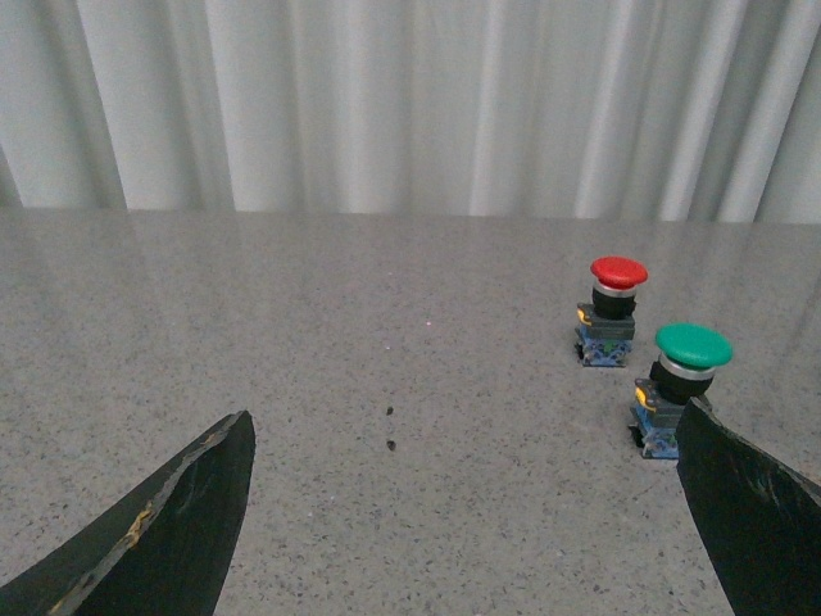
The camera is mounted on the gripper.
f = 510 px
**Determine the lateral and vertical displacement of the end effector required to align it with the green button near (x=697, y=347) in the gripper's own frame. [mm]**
right by 145 millimeters, down by 81 millimeters

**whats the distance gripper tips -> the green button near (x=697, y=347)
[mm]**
223 millimeters

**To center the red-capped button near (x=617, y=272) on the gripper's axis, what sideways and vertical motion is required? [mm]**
right by 135 millimeters, down by 81 millimeters

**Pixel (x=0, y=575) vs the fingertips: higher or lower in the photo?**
lower

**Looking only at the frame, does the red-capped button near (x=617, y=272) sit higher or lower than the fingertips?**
higher

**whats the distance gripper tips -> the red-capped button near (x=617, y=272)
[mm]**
290 millimeters

